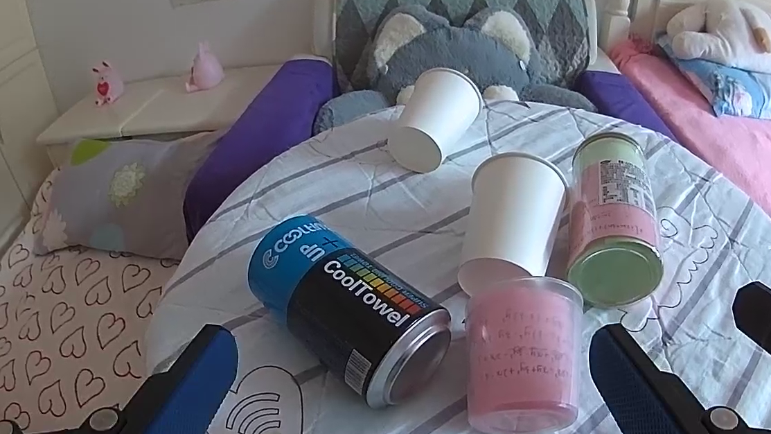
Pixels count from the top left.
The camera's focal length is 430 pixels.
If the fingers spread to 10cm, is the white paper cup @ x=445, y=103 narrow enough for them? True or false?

True

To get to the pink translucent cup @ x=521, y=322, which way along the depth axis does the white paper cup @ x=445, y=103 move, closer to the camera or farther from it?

Closer

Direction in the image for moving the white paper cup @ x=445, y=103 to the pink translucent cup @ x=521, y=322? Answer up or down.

Down

